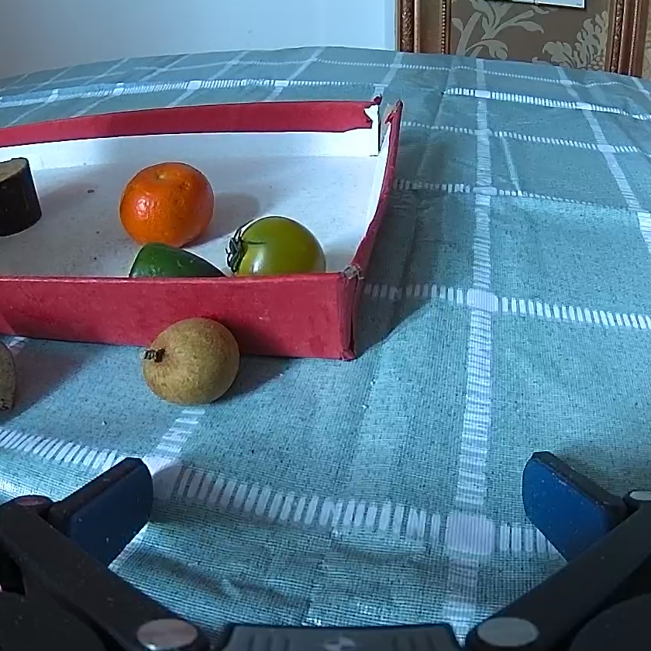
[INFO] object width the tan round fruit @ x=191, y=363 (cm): 3
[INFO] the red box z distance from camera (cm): 33
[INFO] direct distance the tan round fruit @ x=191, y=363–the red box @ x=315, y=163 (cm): 19
